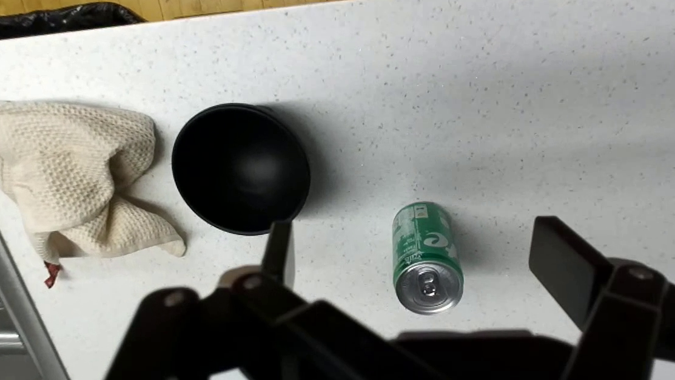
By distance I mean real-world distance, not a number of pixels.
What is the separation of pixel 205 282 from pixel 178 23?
275 millimetres

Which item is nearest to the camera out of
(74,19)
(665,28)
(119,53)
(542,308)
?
(665,28)

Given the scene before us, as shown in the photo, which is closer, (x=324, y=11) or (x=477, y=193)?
(x=324, y=11)

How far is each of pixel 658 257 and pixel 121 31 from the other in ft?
1.81

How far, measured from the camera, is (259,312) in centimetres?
10.4

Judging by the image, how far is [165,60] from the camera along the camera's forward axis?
403 millimetres

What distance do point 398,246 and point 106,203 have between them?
0.28 meters

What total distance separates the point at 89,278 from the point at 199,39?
1.041ft

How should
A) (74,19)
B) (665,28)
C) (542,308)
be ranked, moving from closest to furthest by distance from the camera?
(665,28), (542,308), (74,19)

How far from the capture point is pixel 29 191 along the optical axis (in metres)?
0.40

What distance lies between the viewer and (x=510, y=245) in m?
0.45

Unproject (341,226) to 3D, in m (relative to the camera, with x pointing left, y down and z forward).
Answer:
(-0.004, 0.038, 0.463)

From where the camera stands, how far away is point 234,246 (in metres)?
0.48

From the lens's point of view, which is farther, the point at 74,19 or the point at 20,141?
the point at 74,19

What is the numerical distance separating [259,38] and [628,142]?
0.34m

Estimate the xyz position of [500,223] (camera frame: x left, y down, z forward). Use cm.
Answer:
(-16.1, 3.4, 44.6)

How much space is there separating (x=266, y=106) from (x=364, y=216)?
14.7 cm

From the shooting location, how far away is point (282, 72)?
0.40 metres

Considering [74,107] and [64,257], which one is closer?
[74,107]

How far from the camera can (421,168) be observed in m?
0.43

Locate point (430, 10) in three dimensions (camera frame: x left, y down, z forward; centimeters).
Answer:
(-7.7, -14.9, 37.0)

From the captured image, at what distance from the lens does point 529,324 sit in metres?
0.49

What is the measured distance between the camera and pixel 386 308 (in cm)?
50.3
